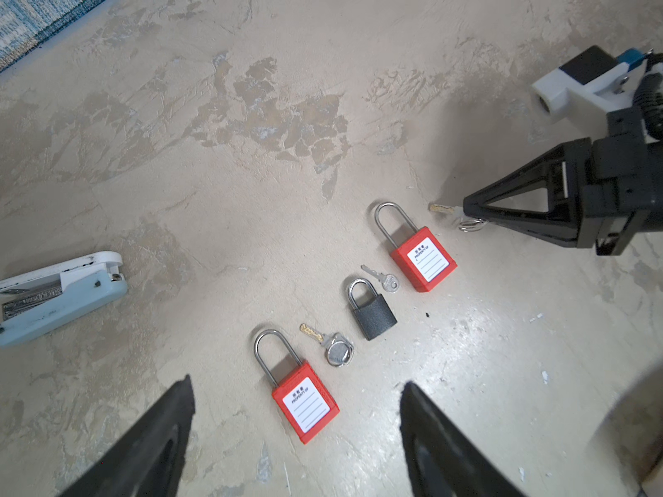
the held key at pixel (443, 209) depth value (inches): 12.0
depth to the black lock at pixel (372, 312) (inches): 10.3
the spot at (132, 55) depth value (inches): 11.2
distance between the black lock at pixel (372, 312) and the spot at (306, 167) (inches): 6.0
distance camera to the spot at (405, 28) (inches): 13.5
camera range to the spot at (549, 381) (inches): 11.4
